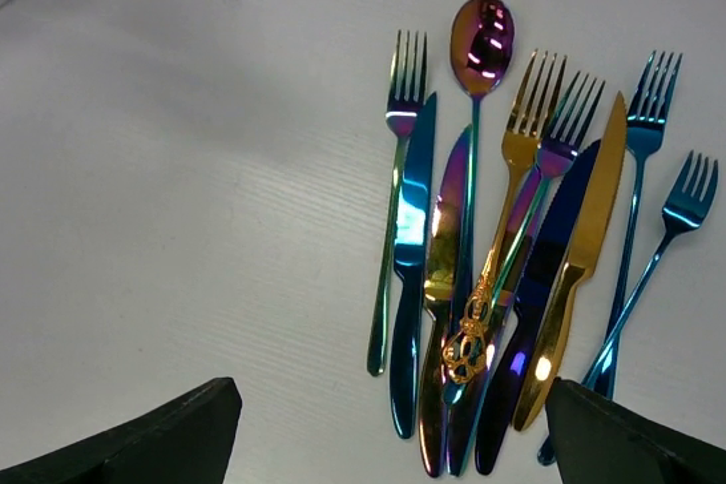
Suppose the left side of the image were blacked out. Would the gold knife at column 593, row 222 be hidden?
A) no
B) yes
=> A) no
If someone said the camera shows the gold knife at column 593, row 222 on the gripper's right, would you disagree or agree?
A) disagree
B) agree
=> B) agree
